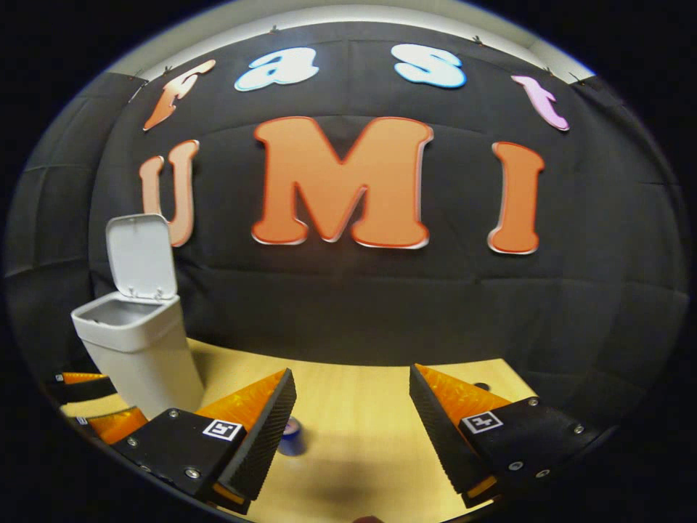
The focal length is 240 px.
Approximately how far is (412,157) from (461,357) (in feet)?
1.767

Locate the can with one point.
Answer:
[293,437]

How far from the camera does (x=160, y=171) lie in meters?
0.445

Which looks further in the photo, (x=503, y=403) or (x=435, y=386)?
(x=435, y=386)

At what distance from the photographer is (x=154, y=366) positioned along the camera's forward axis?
9.51 inches

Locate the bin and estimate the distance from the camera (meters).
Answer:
(138, 349), 0.217 meters

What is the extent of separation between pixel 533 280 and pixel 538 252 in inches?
3.09

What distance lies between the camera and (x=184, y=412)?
5.8 centimetres

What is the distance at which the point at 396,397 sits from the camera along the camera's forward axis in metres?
0.434

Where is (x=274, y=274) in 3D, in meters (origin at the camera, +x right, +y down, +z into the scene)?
(-0.159, 0.030, 0.496)

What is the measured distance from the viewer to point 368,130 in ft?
1.304

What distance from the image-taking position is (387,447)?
0.934 ft

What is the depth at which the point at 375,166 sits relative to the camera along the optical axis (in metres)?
0.416

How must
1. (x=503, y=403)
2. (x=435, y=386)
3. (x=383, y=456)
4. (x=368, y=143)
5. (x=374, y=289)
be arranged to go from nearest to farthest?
(x=503, y=403) → (x=435, y=386) → (x=383, y=456) → (x=368, y=143) → (x=374, y=289)

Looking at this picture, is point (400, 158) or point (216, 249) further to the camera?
point (216, 249)

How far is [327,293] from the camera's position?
1.630 ft

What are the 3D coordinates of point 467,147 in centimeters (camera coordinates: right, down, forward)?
(24.2, -26.9, 39.2)

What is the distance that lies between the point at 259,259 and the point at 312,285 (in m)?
0.131

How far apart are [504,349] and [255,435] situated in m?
0.671
